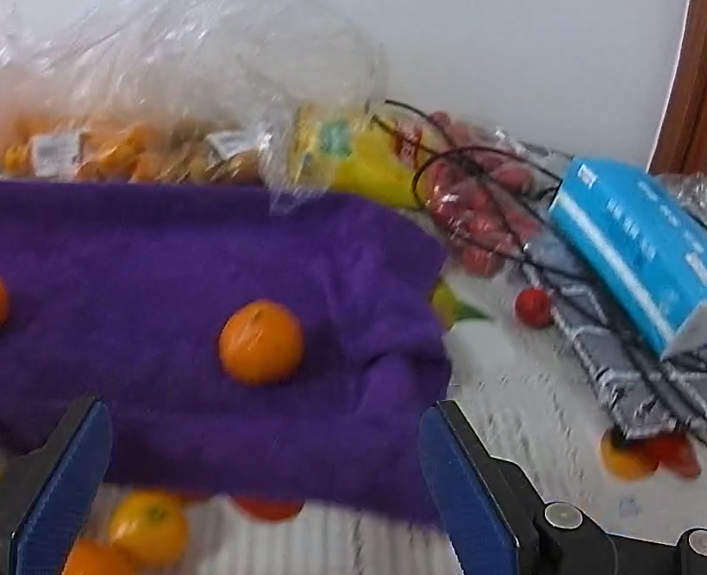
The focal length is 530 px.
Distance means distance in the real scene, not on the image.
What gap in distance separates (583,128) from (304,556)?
0.538 metres

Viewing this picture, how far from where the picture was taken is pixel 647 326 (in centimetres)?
32.5

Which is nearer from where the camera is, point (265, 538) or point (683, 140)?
point (265, 538)

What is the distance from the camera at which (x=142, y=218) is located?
1.196 ft

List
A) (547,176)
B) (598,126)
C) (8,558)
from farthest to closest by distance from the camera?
(598,126) → (547,176) → (8,558)

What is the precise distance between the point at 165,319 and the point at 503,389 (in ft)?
0.673

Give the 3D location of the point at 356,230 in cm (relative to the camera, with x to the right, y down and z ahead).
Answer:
(0.2, -3.8, 35.6)

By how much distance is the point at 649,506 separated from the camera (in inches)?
9.53

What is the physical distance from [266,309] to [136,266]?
0.412 feet

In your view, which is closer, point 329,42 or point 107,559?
point 107,559

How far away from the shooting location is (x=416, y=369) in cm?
26.2

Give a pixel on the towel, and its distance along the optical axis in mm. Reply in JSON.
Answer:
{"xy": [170, 253], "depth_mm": 354}

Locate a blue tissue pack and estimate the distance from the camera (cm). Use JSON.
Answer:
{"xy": [647, 256], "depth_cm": 32.2}

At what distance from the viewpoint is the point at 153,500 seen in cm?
18.8

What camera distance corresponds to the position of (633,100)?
0.535 metres

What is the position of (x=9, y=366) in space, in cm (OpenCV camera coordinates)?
(-19.2, 4.7, 25.2)

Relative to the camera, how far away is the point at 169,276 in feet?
1.096

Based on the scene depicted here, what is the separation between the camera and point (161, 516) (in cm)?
18.4

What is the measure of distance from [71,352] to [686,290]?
0.377 m
